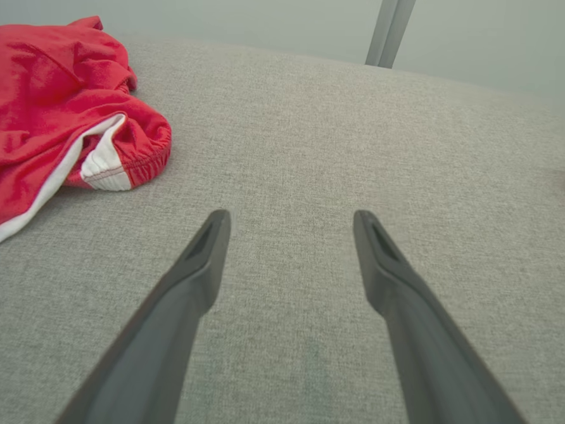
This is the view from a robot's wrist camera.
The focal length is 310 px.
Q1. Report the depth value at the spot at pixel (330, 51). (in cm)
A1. approximately 69.5 cm

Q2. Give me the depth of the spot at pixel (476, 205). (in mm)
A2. approximately 222 mm

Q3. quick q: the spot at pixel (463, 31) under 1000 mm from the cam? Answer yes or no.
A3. yes

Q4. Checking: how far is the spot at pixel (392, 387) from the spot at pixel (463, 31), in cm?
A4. approximately 78.6 cm

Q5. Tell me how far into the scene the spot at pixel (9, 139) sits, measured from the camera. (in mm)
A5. approximately 179 mm

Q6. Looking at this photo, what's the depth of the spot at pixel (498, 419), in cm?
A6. approximately 5.2 cm

